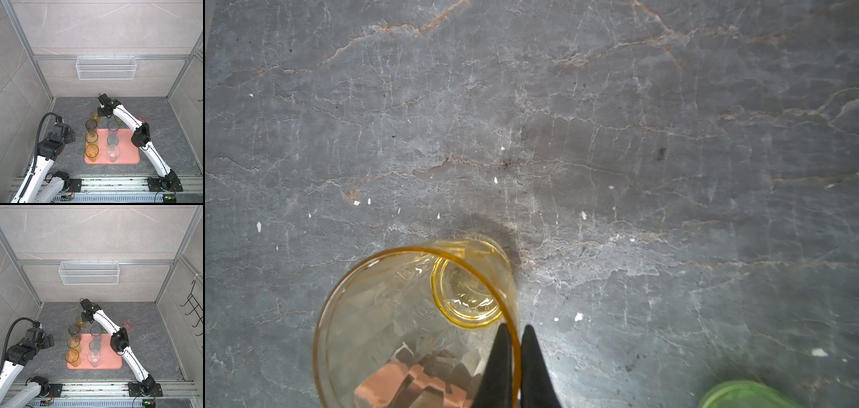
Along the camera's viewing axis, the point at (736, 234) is 14.6 centimeters out.
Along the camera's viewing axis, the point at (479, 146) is 18.8 centimeters out.
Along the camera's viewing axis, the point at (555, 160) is 17.3 centimeters out.
